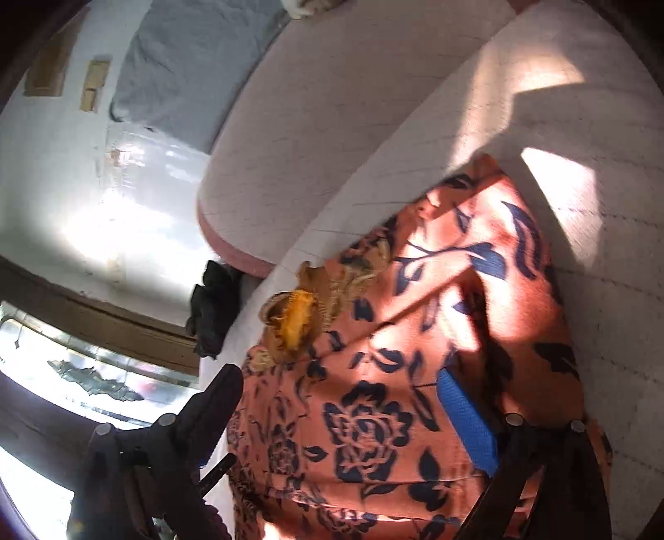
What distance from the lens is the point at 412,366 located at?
0.133 meters

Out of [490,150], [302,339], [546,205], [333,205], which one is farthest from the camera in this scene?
[333,205]

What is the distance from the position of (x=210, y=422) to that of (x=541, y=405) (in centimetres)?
12.7

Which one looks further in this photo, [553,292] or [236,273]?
[236,273]

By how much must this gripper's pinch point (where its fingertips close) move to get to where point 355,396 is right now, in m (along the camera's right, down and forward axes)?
(0.011, 0.033, 0.031)

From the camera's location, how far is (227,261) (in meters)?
0.509

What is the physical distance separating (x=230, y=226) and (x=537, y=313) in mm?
453

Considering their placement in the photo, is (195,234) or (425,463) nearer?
(425,463)

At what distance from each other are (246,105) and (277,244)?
24.7 centimetres

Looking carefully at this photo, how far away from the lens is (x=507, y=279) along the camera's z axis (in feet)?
0.320

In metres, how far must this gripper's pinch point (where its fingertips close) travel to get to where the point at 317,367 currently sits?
0.078

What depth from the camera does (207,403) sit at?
7.8 cm

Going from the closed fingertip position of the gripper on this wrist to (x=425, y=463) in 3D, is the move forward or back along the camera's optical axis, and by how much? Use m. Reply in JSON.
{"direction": "back", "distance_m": 0.025}

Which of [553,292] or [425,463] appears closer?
[553,292]

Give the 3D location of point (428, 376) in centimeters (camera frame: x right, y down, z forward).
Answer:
(4.8, 4.4, 12.3)

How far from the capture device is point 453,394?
0.293 feet

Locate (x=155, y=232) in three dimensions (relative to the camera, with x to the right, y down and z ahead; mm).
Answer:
(-667, -220, 754)

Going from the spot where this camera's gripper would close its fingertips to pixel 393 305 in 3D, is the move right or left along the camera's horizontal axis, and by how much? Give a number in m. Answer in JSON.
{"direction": "right", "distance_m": 0.034}

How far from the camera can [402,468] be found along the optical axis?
4.49 inches

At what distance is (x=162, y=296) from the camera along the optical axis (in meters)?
1.071

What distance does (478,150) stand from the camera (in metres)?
0.146

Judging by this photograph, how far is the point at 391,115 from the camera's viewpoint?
0.851ft

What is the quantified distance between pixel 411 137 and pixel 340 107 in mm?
107

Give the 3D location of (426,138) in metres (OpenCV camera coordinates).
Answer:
(0.087, -0.148, 0.204)

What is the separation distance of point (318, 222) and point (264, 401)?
0.823 ft

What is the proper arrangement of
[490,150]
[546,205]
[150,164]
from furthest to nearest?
1. [150,164]
2. [490,150]
3. [546,205]

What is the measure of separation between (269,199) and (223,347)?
370mm
